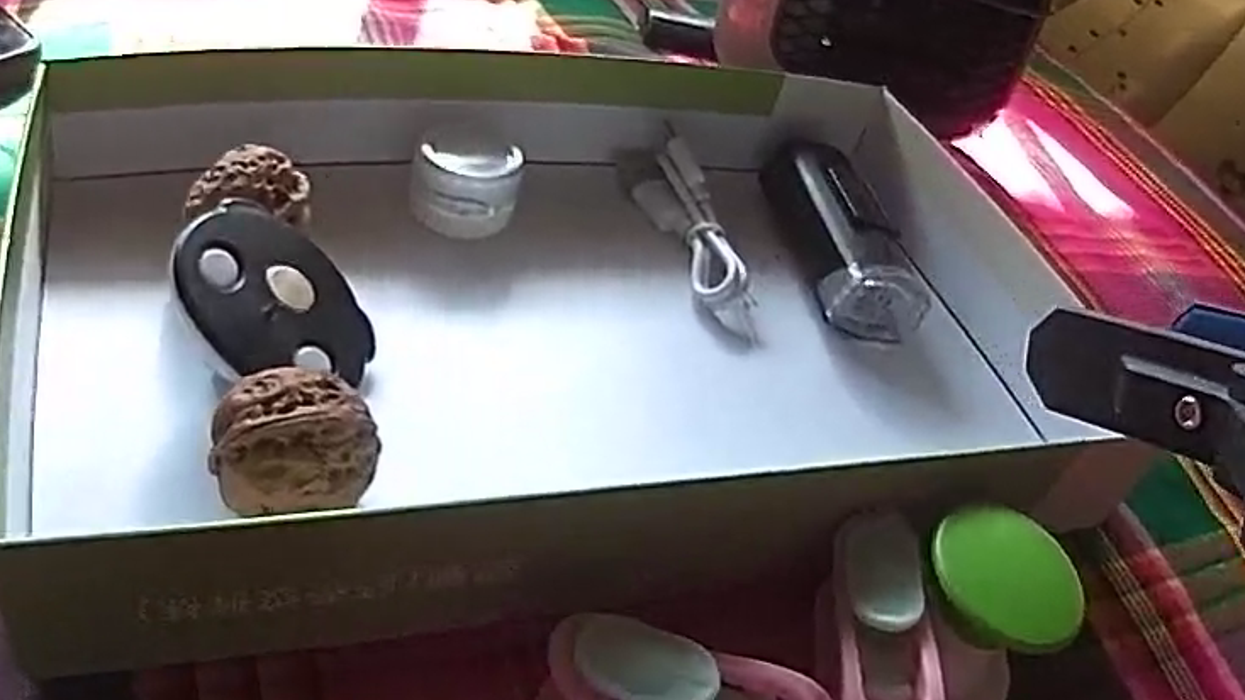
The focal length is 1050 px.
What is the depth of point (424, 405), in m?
0.208
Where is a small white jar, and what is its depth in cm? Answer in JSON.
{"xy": [470, 183], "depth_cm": 23.6}
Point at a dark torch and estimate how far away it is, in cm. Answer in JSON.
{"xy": [847, 246], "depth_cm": 25.1}
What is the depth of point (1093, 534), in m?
0.233
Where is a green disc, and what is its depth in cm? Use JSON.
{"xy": [1008, 582], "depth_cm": 17.3}
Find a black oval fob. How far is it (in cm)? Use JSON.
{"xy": [270, 297], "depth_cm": 18.8}
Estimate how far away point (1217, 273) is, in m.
0.364
